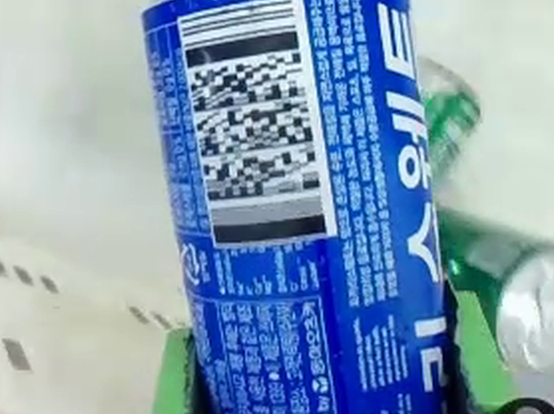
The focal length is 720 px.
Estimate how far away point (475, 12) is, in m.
0.376
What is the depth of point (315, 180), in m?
0.116
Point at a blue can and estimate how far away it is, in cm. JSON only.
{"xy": [281, 58], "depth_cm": 11.5}
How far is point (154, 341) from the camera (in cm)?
26.7
